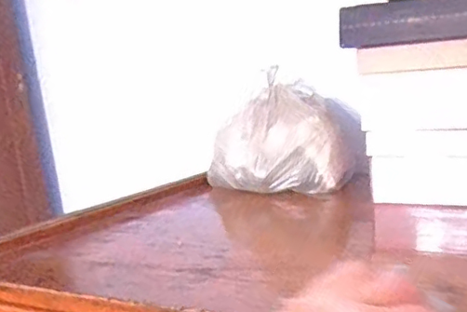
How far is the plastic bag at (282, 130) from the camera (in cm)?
93.0
